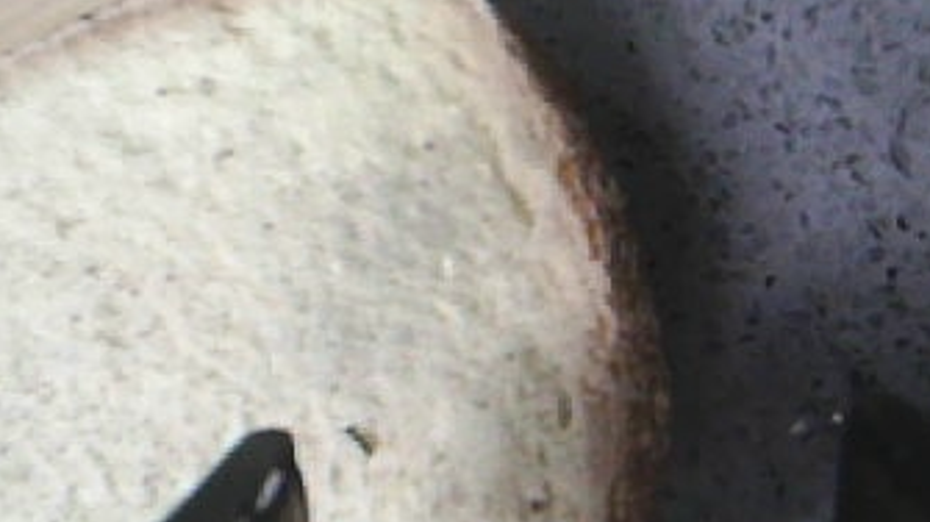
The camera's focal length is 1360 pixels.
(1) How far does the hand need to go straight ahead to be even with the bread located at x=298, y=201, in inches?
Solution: The bread located at x=298, y=201 is 2.3 inches ahead.
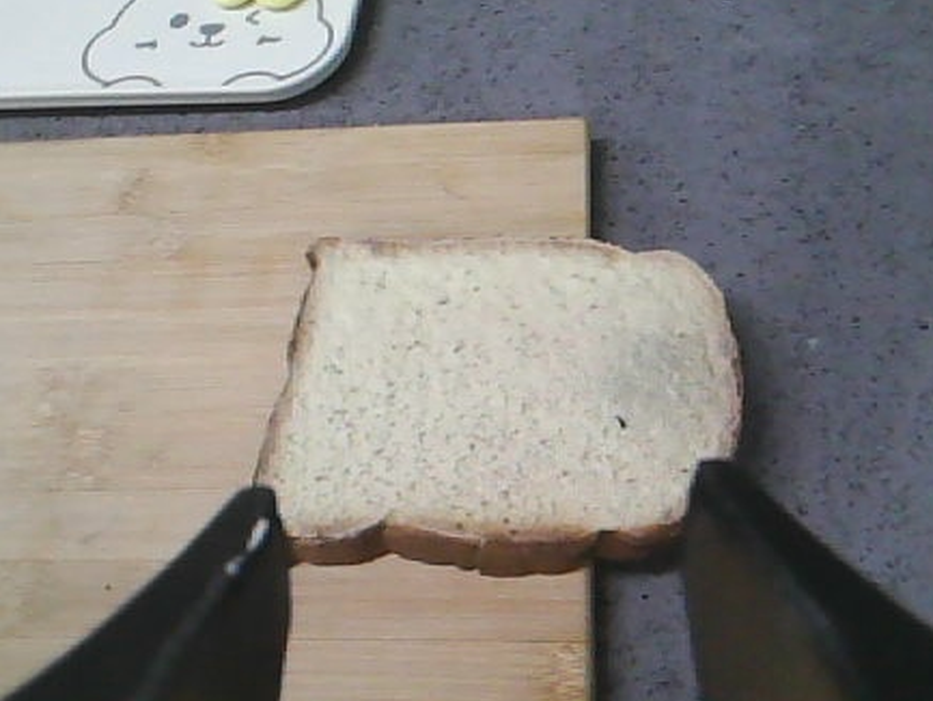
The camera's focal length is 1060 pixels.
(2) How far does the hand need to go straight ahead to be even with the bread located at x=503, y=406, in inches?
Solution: The bread located at x=503, y=406 is 7.0 inches ahead.
